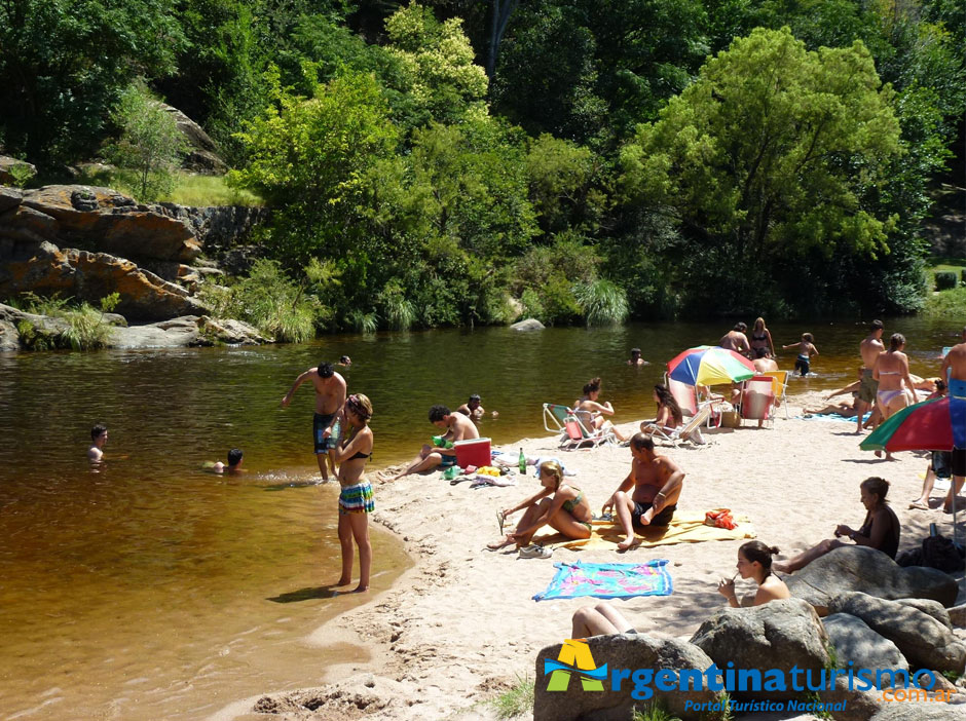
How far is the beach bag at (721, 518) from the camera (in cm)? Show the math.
Edge pixels: (704, 517), (737, 525)
True size: about 34.1 cm
Size in the image = sqrt((737 - 704)^2 + (525 - 517)^2) = 34 px
Focal length: about 910 px
Depth = focal length * true size / size in the image = 910 * 34.1 / 34 = 912.7 cm
